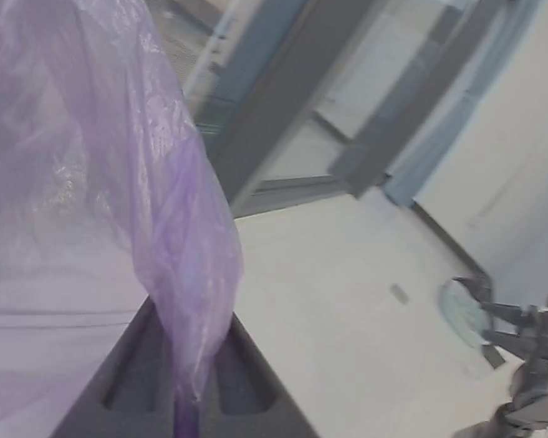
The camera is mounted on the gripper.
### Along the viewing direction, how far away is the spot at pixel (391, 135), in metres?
2.104 metres

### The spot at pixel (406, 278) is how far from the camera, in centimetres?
192.6 centimetres

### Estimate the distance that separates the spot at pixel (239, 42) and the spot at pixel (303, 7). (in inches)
7.8 inches

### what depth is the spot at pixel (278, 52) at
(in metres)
0.769 metres

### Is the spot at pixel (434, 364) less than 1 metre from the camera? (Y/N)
N

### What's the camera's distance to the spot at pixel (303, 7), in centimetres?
70.7 centimetres

